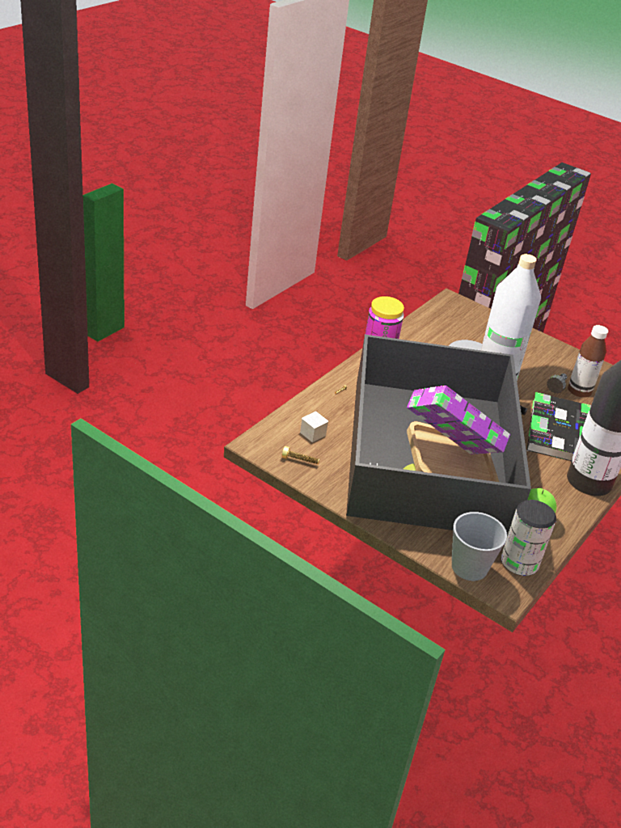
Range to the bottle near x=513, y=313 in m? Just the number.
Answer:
1.98
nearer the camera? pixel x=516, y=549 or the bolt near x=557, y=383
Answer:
pixel x=516, y=549
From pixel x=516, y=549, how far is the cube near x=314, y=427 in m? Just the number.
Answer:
0.45
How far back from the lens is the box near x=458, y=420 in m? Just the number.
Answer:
1.76
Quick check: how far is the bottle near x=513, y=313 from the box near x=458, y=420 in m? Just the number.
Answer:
0.33
